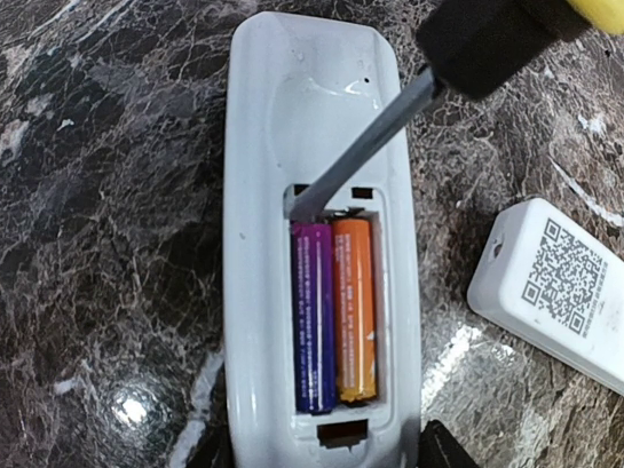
1. If the screwdriver at 512,7 were pushed toward the left edge of the photo, would it get horizontally farther from the purple battery at 314,322?
no
2. To move the screwdriver at 512,7 toward the frame edge it is already nearest, should the wrist yaw right or left?
left
3. Applying a synthetic depth-of-field filter focused right near the lens, which would lose less detail, the screwdriver at 512,7 or the purple battery at 314,322?
the screwdriver
